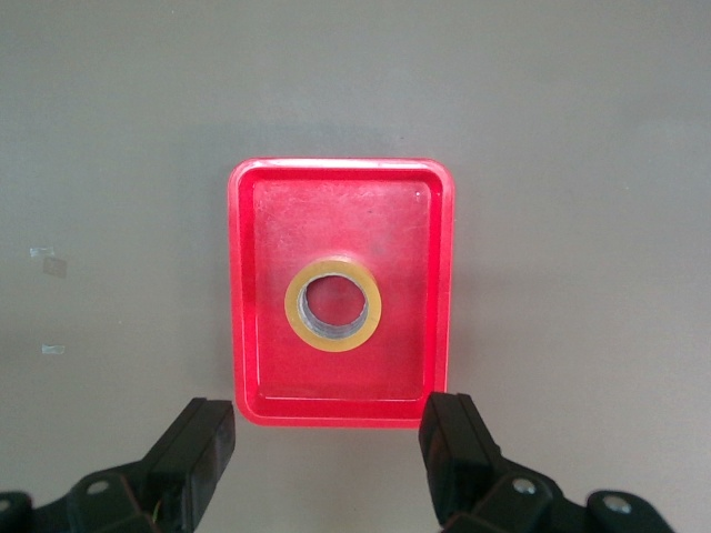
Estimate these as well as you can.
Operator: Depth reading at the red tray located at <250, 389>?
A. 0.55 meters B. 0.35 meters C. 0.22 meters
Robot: A.
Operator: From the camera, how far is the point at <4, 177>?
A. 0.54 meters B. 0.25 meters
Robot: A.
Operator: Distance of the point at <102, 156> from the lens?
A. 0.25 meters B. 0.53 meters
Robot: B.
